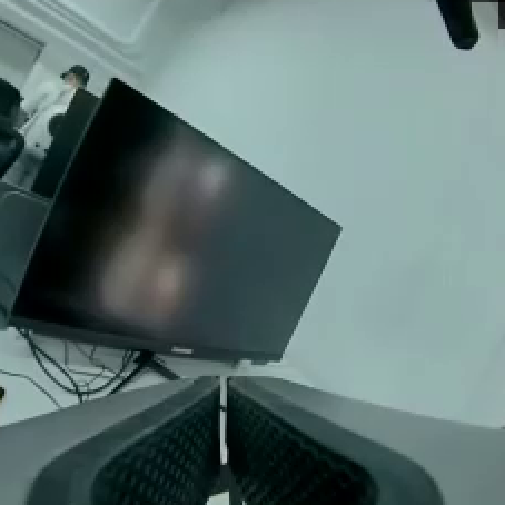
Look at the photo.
(1) In the real world, how wide is the monitor @ column 170, row 250?
Solution: Approx. 14.2 inches.
(2) Depth of the monitor @ column 170, row 250 from the viewer?
Solution: Approx. 20.5 inches.
